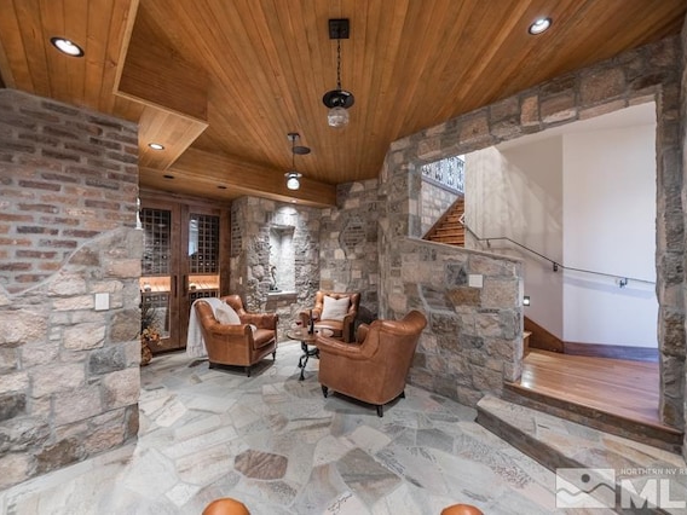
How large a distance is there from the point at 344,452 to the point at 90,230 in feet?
7.99

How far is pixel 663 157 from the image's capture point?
190 cm

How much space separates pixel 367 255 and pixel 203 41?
3883mm

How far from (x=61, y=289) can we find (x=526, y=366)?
4097 millimetres

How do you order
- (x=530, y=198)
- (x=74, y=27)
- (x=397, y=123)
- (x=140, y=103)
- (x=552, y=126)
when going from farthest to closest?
(x=530, y=198) > (x=397, y=123) > (x=552, y=126) > (x=140, y=103) > (x=74, y=27)

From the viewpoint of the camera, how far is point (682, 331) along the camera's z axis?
1.83 m

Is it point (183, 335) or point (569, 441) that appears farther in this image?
point (183, 335)

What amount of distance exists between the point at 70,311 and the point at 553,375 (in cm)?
407

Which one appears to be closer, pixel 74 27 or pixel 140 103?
pixel 74 27

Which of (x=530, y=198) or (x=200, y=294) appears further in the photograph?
(x=200, y=294)

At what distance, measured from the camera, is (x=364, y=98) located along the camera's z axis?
2.56 meters

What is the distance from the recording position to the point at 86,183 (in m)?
1.98

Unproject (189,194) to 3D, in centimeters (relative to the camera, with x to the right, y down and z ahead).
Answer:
(-250, -103, 460)

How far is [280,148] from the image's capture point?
3715 mm

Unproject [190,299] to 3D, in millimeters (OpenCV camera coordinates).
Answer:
(-2531, 687, 4699)

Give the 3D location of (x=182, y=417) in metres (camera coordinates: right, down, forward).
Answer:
(-1.46, 1.45, 2.57)

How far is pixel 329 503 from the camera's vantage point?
1678 millimetres

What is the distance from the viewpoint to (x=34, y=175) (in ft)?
5.95

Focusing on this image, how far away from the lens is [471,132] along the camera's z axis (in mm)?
2841

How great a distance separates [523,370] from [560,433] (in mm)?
871

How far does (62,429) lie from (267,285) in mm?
3208

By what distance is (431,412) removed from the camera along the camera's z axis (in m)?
2.72

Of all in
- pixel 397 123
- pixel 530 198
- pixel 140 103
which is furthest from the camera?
pixel 530 198
